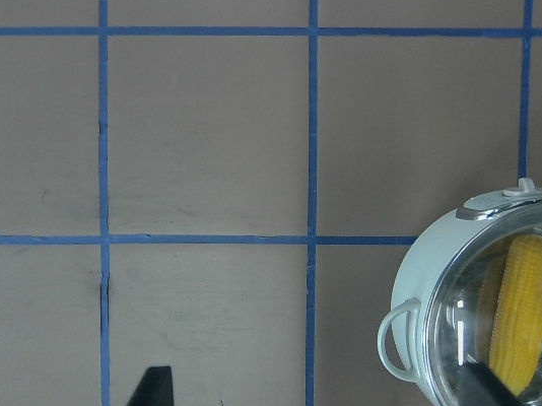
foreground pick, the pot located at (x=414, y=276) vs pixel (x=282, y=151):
The pot located at (x=414, y=276).
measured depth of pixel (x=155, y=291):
0.550 m.
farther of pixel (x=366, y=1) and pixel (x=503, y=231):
Pixel (x=366, y=1).
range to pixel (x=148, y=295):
0.551 m.
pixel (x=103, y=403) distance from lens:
0.557 m.
